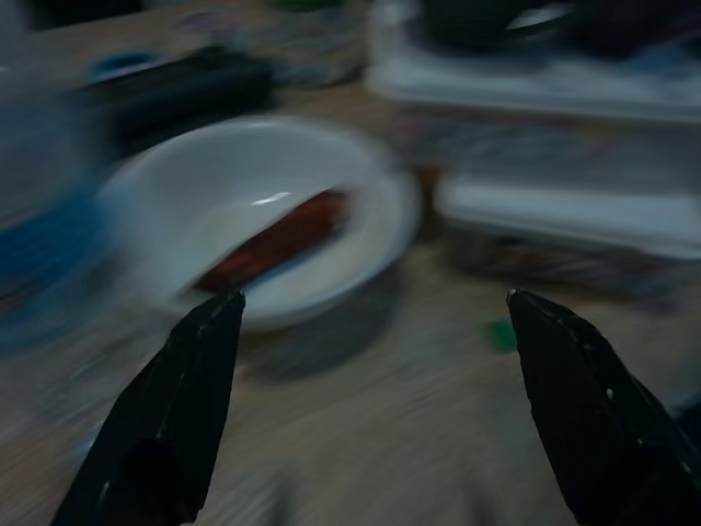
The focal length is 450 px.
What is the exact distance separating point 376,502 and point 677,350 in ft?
0.570

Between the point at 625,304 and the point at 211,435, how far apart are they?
24.0 centimetres

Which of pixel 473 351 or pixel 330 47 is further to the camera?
pixel 330 47

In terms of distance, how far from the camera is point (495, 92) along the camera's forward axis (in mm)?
203

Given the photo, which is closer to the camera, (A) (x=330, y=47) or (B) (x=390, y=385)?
(B) (x=390, y=385)

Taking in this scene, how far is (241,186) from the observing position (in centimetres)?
27.6

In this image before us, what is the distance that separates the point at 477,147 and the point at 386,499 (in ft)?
0.550

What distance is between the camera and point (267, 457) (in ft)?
0.619

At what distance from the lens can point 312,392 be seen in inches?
8.26

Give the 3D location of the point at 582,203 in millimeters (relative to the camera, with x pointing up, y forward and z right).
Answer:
(30, 226, 117)

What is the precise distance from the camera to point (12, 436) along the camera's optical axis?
17.3 centimetres

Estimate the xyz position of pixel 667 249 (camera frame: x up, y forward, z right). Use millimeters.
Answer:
(6, 212, 152)

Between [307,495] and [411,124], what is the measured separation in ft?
0.566

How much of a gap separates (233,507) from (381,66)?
0.206 m

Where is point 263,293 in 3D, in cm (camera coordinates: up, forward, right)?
(-1.7, 23.6, -4.9)

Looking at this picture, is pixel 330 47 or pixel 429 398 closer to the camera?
pixel 429 398

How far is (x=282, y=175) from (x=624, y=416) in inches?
9.41

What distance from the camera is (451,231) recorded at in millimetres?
238

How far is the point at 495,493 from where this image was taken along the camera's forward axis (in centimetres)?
18.0

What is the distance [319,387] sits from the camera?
0.696 ft

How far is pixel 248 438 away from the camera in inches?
7.63
